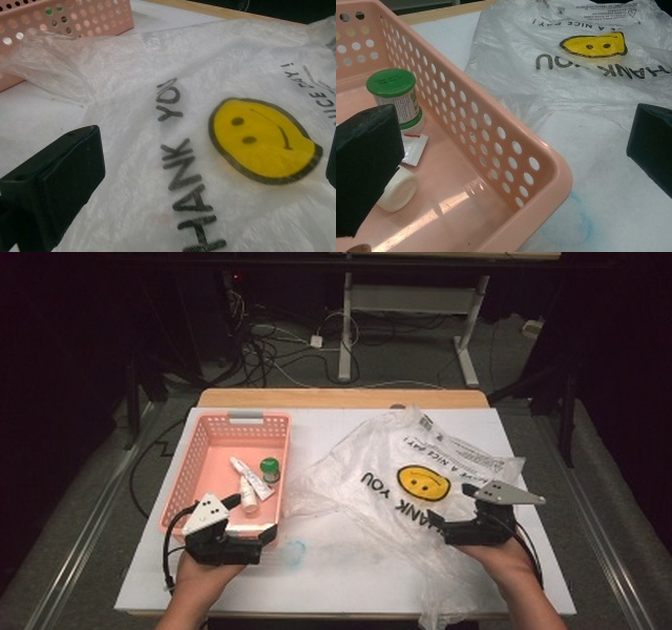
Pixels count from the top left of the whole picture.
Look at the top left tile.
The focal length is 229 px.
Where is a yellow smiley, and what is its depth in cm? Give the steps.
Pixel: (262, 140)
Endpoints: (222, 101), (300, 178)
Size in the image = √((300 - 222)² + (178 - 101)²) = 110 px
Actual size ≈ 10.9 cm
Distance from the camera = focal length · actual size / size in the image = 229 · 10.9 / 110 = 22.7 cm
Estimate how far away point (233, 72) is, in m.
0.295
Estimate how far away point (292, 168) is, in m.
0.190
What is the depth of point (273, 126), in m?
0.219
